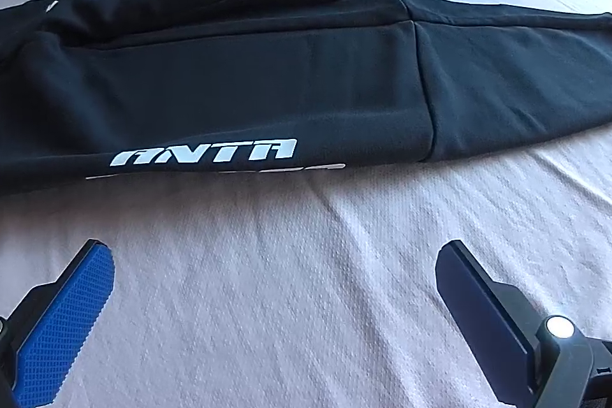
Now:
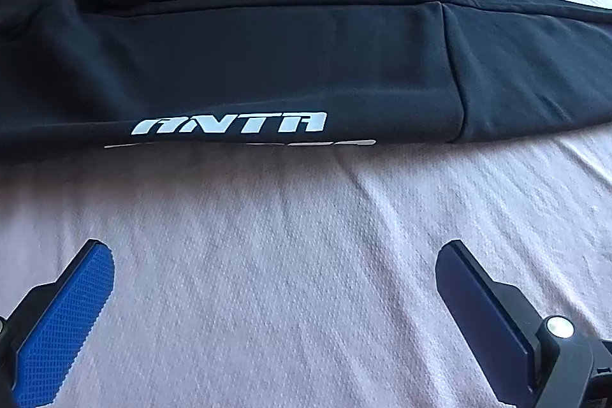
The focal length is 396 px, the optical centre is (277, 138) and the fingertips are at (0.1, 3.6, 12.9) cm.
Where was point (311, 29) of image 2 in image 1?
[286, 55]
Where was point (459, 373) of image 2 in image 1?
[434, 386]
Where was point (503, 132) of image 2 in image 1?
[476, 147]
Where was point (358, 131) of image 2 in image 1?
[328, 155]
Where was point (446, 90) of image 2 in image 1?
[416, 110]
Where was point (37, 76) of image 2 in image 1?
[24, 110]
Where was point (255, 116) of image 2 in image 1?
[227, 145]
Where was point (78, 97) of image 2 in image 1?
[62, 130]
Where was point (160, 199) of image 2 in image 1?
[141, 227]
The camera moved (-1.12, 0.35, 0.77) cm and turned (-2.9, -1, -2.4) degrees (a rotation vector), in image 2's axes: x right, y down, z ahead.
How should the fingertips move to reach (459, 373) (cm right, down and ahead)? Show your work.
Same point in image 1: (434, 386)
Lens distortion: too large to triangulate
Depth ≈ 13.2 cm
Right of the camera ≈ 7.7 cm
Down from the camera ≈ 9.9 cm
Offset = (right, down, depth) - fingertips = (7.7, 9.9, 13.2) - (0.1, 3.6, 12.9) = (7.6, 6.3, 0.3) cm
Would the fingertips close on that exact spot? no
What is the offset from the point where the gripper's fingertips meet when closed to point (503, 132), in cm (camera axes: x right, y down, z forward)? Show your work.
Same point in image 1: (476, 147)
Lens distortion: too large to triangulate
Depth ≈ 21.1 cm
Right of the camera ≈ 13.6 cm
Down from the camera ≈ -0.4 cm
Offset = (right, down, depth) - fingertips = (13.6, -0.4, 21.1) - (0.1, 3.6, 12.9) = (13.5, -4.0, 8.2) cm
Would the fingertips close on that exact spot? no
